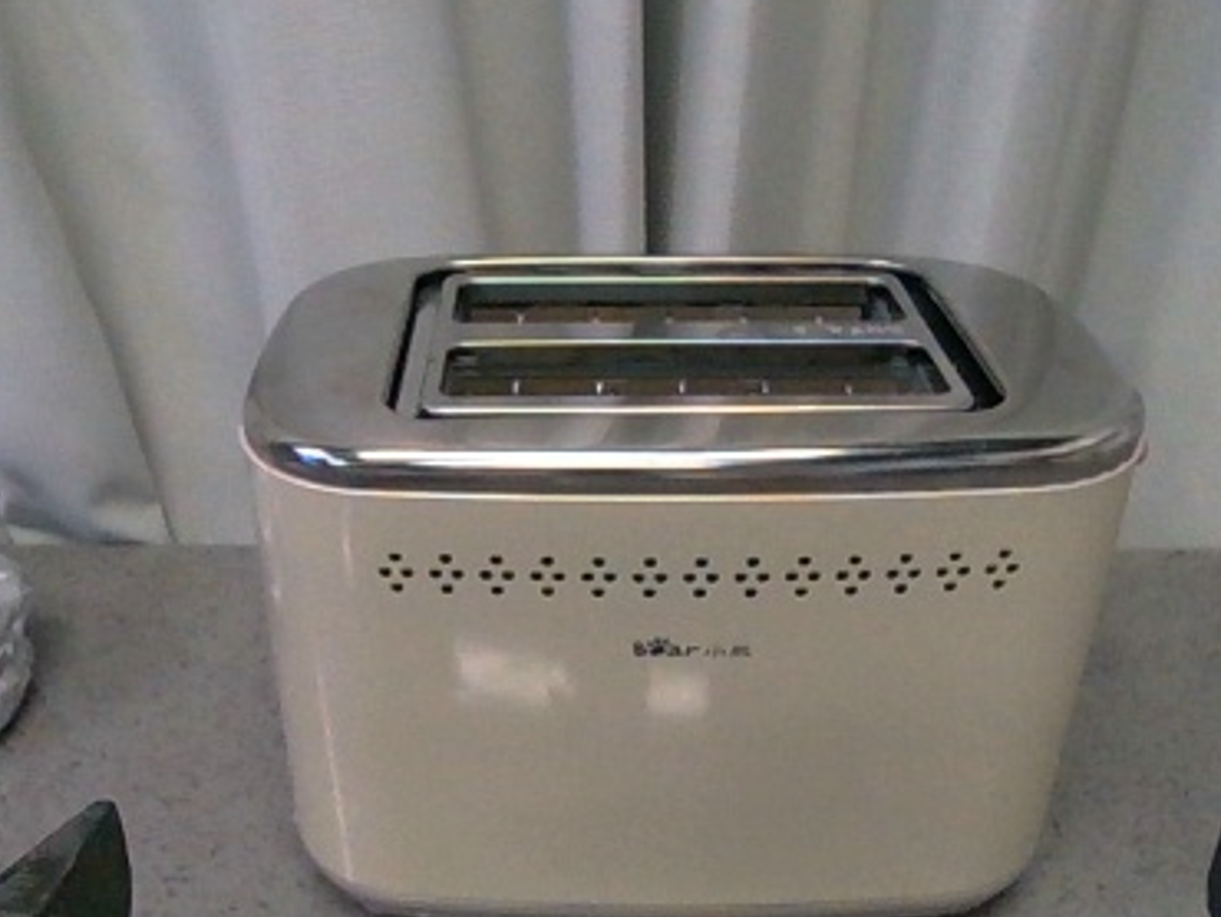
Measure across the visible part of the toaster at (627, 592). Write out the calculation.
Real size ≈ 22.9 cm
Endpoints: (268, 592), (1100, 592)
Size in the image = 1100 - 268 = 832 px
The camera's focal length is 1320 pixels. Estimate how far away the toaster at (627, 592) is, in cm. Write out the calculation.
Depth = focal length × real size / size in the image = 1320 × 22.9 / 832 = 36.3 cm
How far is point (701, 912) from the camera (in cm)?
41.0
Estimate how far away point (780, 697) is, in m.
0.36
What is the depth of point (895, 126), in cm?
57.3
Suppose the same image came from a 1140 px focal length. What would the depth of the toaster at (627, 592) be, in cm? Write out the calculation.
Depth = focal length × real size / size in the image = 1140 × 22.9 / 832 = 31.4 cm
